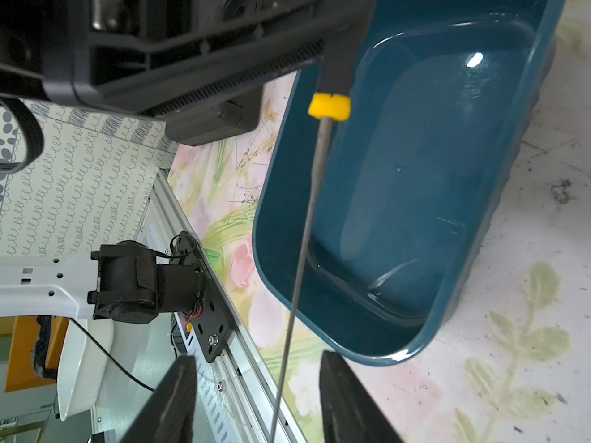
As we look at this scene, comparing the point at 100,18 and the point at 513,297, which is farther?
the point at 513,297

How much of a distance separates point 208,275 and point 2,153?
0.416 metres

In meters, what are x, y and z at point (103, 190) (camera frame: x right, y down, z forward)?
(-0.409, -0.061, 0.584)

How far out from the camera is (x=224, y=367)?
383mm

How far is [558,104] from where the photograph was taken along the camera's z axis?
0.199m

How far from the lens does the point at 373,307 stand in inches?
10.14

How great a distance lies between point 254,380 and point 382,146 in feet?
0.886

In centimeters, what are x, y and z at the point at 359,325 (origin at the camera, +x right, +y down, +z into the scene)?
(4.5, 7.2, 23.9)

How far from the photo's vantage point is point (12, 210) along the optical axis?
1.630 ft

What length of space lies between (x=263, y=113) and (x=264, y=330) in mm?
255

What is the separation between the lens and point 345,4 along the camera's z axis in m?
0.078

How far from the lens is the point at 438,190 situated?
0.776 ft

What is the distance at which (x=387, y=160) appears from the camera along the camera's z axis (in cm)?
26.5

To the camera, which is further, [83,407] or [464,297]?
[83,407]

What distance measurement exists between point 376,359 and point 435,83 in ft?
0.635

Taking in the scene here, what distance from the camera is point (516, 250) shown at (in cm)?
20.7

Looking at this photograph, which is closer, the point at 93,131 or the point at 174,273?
the point at 174,273

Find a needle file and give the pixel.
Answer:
(303, 252)
